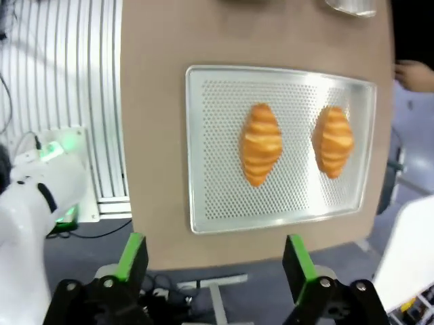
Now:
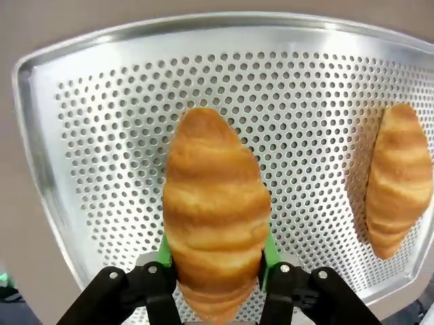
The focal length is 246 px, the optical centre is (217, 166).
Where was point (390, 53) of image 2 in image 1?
[334, 85]
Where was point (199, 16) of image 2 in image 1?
[262, 70]
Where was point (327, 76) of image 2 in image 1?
[305, 94]
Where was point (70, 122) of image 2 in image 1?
[206, 103]
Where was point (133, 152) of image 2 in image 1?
[232, 118]
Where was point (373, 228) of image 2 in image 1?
[325, 160]
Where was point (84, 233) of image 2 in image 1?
[200, 155]
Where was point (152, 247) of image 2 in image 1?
[231, 162]
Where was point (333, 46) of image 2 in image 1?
[308, 83]
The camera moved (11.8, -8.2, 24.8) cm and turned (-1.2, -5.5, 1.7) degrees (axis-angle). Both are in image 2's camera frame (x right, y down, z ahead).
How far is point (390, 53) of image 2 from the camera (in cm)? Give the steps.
In image 1: (334, 85)
Lens distortion: too large to triangulate
Depth: about 15.4 cm
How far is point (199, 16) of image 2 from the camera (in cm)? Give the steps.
In image 1: (262, 70)
Lens distortion: too large to triangulate
Depth: about 13.0 cm
